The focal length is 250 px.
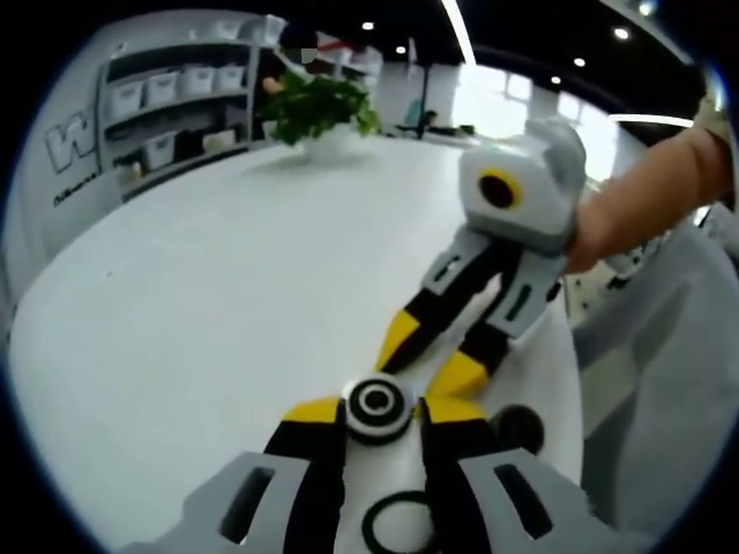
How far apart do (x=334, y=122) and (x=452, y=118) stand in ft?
15.229

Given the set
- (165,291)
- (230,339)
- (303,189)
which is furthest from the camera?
(303,189)

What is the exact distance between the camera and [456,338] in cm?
19.1

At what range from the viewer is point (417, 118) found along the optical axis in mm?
1616

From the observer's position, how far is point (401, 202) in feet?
1.397

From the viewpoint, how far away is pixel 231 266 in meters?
0.244

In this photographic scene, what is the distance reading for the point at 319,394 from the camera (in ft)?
0.479

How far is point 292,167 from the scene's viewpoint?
622 millimetres

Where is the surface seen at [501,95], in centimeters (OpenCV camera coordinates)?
(240.3, -364.6, 327.0)

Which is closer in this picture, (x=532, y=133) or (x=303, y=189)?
(x=532, y=133)

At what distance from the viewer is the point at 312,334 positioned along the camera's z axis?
0.606 feet

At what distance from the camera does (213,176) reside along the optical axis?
0.597 meters

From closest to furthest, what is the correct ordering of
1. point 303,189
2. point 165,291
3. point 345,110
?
point 165,291 < point 303,189 < point 345,110

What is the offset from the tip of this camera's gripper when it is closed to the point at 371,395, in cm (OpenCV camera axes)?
(-0.7, 0.5, 1.4)

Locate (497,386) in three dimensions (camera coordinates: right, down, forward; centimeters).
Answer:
(8.9, 7.7, 15.6)

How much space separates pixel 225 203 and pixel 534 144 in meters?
0.489

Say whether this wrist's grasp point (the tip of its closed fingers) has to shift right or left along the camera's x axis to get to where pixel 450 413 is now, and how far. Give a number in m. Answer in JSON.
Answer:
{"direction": "right", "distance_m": 0.026}

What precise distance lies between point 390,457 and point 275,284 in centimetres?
18.3

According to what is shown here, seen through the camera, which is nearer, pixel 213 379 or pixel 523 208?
pixel 523 208

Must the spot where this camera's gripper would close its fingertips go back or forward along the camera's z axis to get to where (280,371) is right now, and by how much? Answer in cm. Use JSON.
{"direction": "forward", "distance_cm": 4.0}

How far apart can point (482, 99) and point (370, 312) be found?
5263mm

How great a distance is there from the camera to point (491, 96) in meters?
3.363

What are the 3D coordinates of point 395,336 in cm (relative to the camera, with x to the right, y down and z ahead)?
(1.2, 3.5, 15.8)

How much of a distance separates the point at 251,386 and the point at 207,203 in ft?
1.445

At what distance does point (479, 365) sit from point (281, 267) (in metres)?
0.214

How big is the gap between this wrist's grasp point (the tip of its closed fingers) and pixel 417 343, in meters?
0.053
